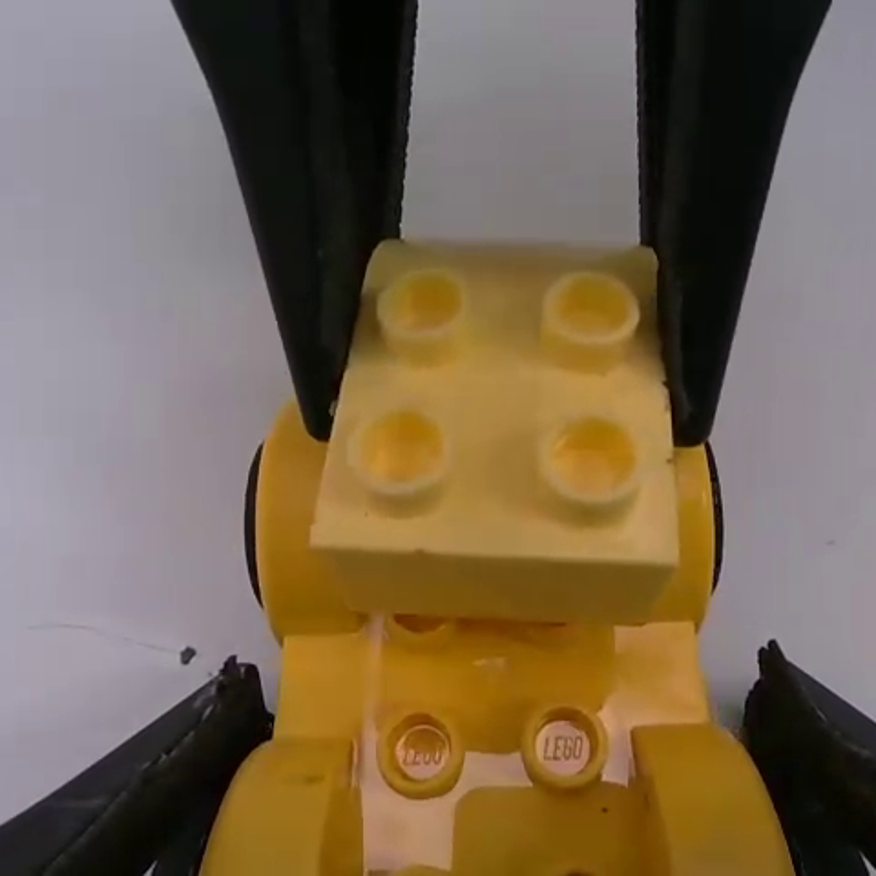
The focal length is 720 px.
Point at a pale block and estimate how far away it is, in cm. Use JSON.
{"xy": [495, 420], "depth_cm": 7.3}
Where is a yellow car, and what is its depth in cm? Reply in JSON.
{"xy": [499, 685], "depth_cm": 8.6}
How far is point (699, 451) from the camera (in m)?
0.09
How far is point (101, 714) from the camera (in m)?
0.10
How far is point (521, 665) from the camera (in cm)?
8.7
